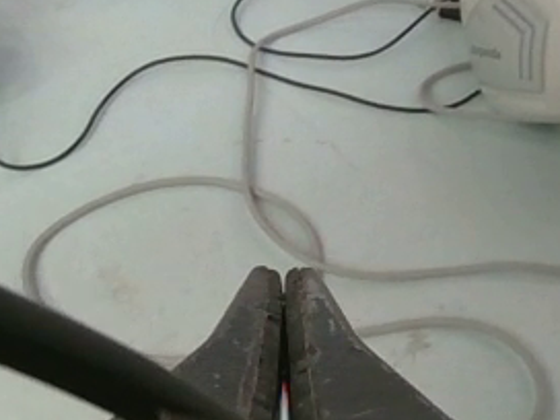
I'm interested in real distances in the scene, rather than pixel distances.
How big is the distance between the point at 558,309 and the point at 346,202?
11.9 cm

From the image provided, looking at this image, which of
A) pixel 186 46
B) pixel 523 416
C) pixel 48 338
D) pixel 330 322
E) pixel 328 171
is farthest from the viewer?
pixel 186 46

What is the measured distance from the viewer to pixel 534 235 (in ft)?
1.488

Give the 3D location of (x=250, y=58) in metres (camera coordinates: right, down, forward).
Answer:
(-0.018, -0.093, 0.542)

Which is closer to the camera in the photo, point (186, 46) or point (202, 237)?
point (202, 237)

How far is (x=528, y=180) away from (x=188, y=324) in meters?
0.200

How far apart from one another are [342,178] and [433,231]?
0.058 metres

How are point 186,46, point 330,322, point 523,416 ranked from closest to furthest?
1. point 330,322
2. point 523,416
3. point 186,46

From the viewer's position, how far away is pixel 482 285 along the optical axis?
43.2cm

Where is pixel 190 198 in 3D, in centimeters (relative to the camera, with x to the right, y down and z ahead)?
(-4.7, -0.6, 46.6)

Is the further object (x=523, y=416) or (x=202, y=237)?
(x=202, y=237)

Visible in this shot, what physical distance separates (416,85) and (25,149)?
0.230 meters

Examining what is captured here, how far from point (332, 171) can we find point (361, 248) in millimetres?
54

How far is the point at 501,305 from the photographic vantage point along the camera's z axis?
1.393ft

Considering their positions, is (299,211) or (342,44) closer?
(299,211)

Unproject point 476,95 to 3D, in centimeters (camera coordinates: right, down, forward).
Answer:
(11.7, -6.8, 52.4)

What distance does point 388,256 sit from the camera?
443 mm

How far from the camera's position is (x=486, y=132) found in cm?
50.3

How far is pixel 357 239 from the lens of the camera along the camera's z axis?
44.9cm

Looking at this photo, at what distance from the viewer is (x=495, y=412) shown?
1.269ft

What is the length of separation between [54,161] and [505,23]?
0.822 ft

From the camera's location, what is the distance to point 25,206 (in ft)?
1.514

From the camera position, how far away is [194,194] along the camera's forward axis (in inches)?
18.49
